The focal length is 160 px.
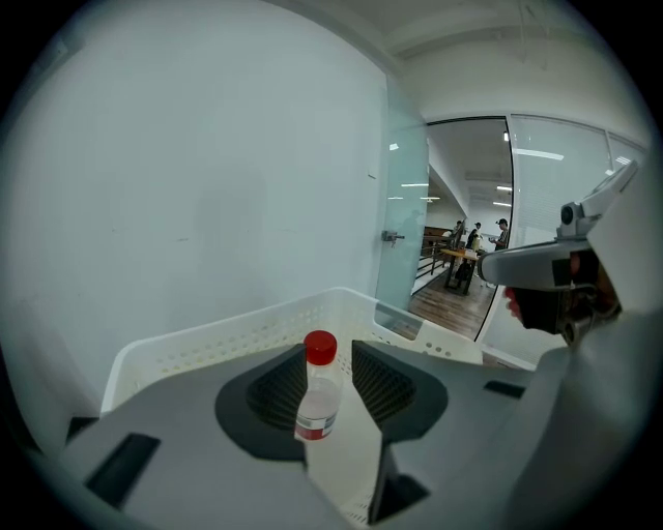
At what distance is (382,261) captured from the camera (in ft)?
3.737

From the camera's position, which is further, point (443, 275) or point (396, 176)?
point (443, 275)

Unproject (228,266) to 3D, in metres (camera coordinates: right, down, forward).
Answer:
(-0.411, 0.003, 0.563)

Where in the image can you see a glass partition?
[404, 229]

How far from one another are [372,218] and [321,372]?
1.080 metres

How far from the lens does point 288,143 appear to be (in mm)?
581

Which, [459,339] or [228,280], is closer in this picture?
[459,339]

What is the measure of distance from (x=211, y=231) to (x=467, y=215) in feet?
21.781

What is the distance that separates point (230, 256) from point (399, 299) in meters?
1.550

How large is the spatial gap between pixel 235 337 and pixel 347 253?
866mm

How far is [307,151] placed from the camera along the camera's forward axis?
2.124 ft

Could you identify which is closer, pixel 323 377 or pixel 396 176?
pixel 323 377

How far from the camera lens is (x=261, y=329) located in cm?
20.3

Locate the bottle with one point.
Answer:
(318,394)

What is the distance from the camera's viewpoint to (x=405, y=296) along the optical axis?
1.665m

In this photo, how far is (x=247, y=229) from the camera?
0.579 metres

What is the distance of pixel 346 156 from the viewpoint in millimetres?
798

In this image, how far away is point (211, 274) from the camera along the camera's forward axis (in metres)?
0.526

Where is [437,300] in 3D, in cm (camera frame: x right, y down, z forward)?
(175.1, 57.5, 225.2)
